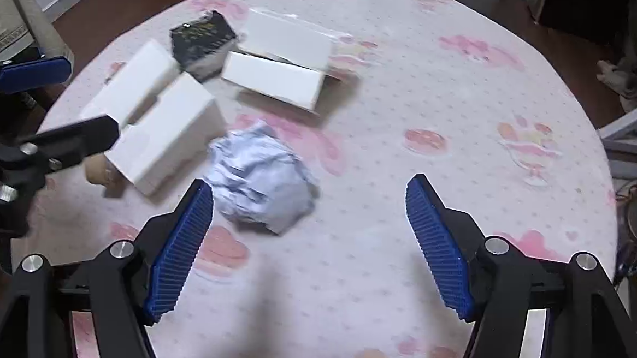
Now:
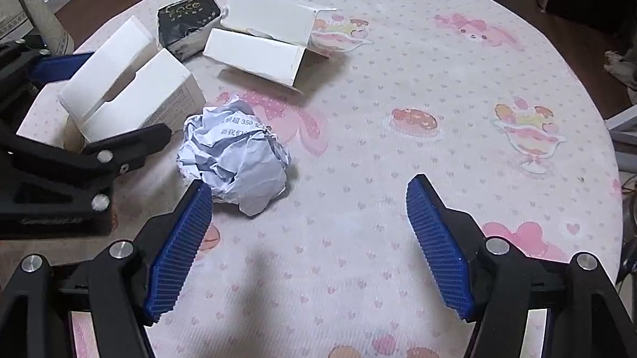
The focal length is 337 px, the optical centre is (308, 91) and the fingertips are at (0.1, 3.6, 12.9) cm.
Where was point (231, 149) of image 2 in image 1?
[260, 172]
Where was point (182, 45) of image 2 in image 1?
[197, 66]
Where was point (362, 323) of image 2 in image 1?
[368, 336]
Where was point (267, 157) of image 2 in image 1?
[294, 179]
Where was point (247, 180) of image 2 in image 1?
[276, 201]
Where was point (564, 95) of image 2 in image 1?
[561, 112]
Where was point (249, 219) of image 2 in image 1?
[276, 236]
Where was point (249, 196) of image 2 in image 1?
[278, 215]
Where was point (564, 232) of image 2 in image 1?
[564, 239]
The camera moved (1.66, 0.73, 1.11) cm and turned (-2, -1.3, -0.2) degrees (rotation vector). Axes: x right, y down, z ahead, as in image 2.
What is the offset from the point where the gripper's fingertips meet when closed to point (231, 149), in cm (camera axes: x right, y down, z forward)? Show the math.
Match in image 1: (260, 172)
Lens distortion: small
Without the rotation = (260, 172) rotated by (2, 1.3, 0.2) degrees = (268, 159)
Shift in x = 268 - 231 = 37 px
Pixels from centre = 268 - 308 = -40 px
Depth = (focal length * move right - pixels from centre * move ahead) / shift = (337 * 1.66 - (-40) * 1.11) / 37 = (559.42 - (-44.4)) / 37 = 603.82 / 37 = 16.3 cm
Right of the camera = (x - centre x) * depth / focal length = (231 - 308) * 16.3 / 337 = -3.7 cm
Down from the camera = (y - centre y) * depth / focal length = (149 - 91) * 16.3 / 337 = 2.8 cm
Offset = (right, down, depth) - fingertips = (-3.7, 2.8, 16.3) - (0.1, 3.6, 12.9) = (-3.8, -0.8, 3.4) cm
Would closing now pinch that exact spot? no
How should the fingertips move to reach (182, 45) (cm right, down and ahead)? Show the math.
Match in image 1: (197, 66)
Lens distortion: too large to triangulate
Depth by eye: about 25.3 cm
Right of the camera: about -10.1 cm
Down from the camera: about -3.7 cm
Offset = (right, down, depth) - fingertips = (-10.1, -3.7, 25.3) - (0.1, 3.6, 12.9) = (-10.2, -7.3, 12.4) cm
Would closing now pinch that exact spot? no
